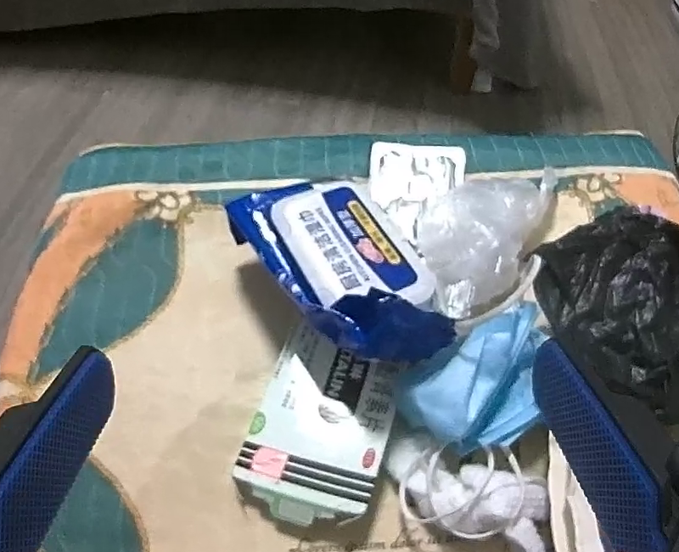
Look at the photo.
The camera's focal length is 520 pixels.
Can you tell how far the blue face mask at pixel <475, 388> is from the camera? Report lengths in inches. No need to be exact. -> 10 in
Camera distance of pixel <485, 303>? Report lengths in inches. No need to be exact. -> 13 in
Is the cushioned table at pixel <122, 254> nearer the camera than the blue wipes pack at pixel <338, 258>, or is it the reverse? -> The blue wipes pack
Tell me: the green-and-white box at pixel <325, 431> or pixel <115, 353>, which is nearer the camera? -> The green-and-white box at pixel <325, 431>
